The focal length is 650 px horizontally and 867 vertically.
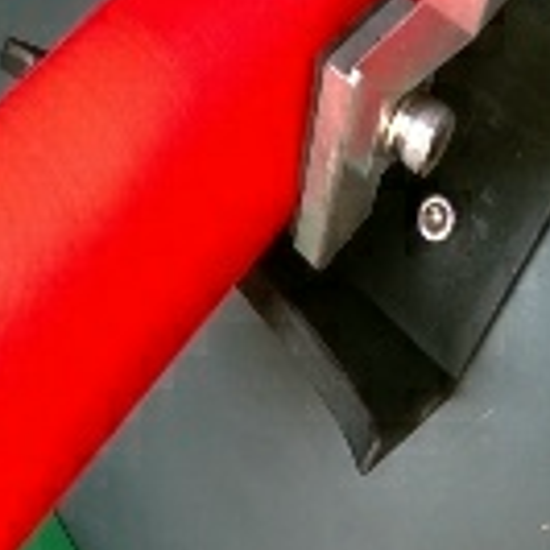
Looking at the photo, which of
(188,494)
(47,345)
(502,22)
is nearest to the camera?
(47,345)

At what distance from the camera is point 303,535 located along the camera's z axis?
20.7 centimetres

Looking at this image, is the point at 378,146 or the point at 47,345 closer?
the point at 47,345

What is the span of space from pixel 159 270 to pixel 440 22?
0.058 m

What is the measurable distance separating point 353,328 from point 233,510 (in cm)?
8.4

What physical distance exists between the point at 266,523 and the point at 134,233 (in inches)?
5.09

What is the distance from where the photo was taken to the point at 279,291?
14.6cm

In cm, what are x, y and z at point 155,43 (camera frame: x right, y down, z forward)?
(-2.1, -3.0, 10.9)

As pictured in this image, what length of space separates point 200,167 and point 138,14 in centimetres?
2.4

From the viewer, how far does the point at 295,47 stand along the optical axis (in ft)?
0.413

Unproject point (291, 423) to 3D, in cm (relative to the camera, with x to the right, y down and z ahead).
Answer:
(0.5, 3.5, 20.9)

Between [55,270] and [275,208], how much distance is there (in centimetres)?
5.0

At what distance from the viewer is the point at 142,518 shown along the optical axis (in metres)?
0.233

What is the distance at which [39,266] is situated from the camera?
0.093 metres

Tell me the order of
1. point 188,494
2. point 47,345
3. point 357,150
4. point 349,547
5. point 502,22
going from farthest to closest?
point 188,494
point 349,547
point 502,22
point 357,150
point 47,345

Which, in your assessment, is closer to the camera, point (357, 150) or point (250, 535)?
point (357, 150)

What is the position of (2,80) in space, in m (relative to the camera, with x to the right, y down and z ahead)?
(-0.117, -0.062, 0.264)

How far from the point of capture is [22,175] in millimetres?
96

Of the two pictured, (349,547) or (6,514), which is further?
(349,547)

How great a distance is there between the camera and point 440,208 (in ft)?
0.581

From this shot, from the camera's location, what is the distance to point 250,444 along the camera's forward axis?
0.704 feet

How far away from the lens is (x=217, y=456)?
0.722 ft

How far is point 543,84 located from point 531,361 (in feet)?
0.176
